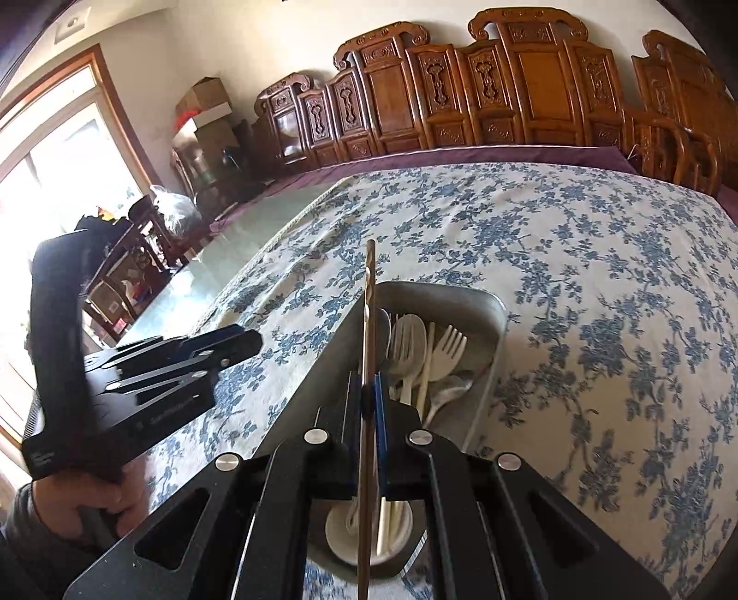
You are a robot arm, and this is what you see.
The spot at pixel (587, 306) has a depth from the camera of 21.1cm.
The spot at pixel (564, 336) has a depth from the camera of 20.3cm.
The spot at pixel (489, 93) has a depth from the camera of 82.6cm.
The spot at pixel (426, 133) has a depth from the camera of 108.0cm.
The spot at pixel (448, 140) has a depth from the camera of 105.1cm.
